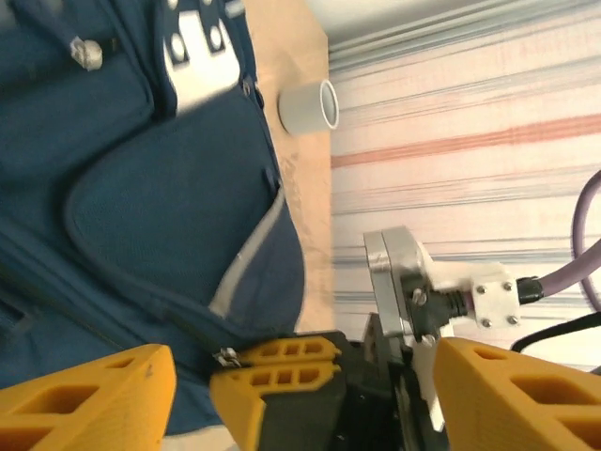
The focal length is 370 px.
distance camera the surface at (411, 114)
roughly 0.755 metres
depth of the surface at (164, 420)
roughly 0.090 metres
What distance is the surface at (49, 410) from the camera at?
roughly 0.071 metres
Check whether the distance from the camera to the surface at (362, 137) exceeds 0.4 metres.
yep
